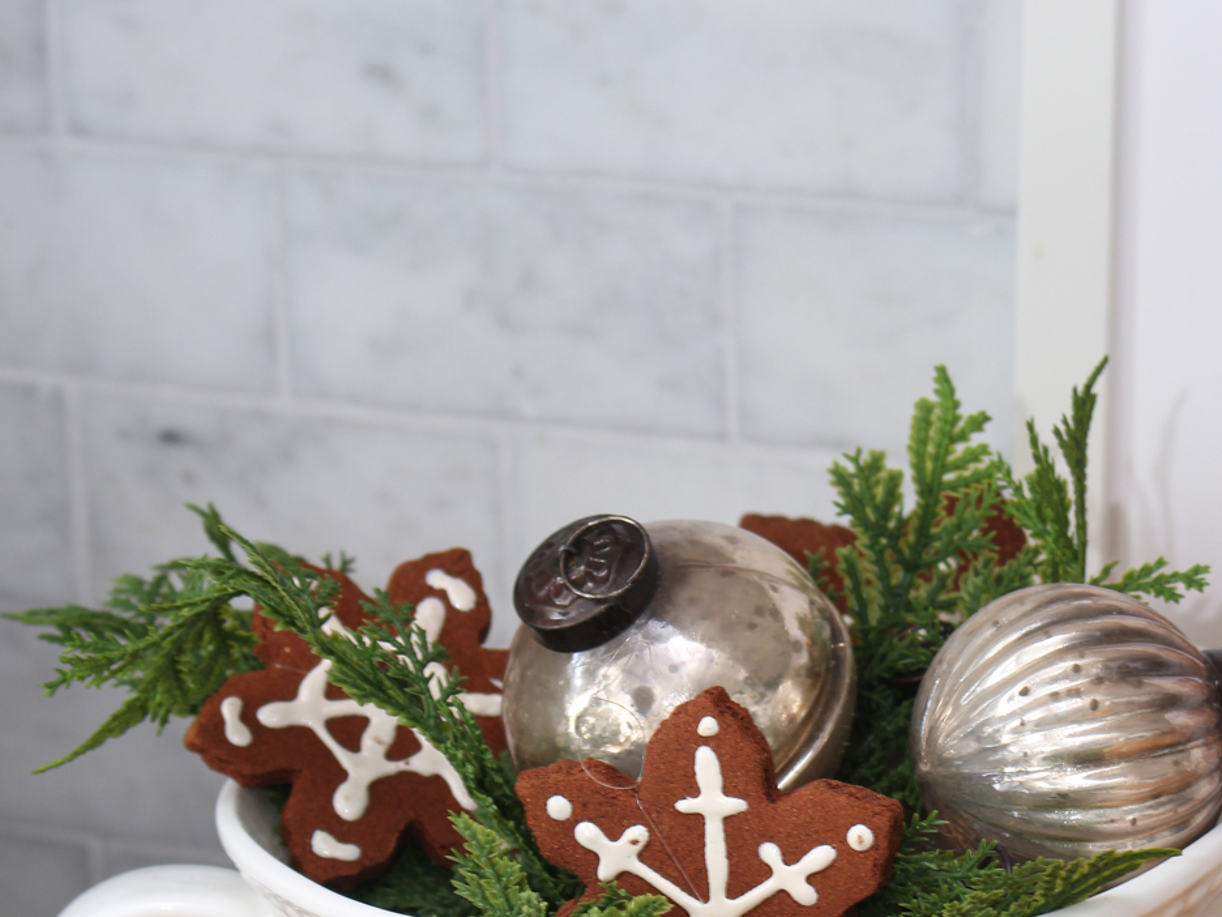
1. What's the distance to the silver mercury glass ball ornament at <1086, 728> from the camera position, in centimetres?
The depth is 60.3 centimetres.
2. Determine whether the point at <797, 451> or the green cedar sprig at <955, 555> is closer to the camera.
That would be the green cedar sprig at <955, 555>.
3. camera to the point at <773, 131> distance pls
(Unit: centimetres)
Depth: 89.1 centimetres.
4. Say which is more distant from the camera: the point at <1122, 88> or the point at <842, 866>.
Farther: the point at <1122, 88>
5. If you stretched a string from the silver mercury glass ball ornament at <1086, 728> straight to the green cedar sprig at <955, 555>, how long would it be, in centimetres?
About 14.0 centimetres apart.
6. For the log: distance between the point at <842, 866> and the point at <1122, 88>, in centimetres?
My estimate is 31.7 centimetres.
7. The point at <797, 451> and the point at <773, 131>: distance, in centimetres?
Estimated: 10.2 centimetres.
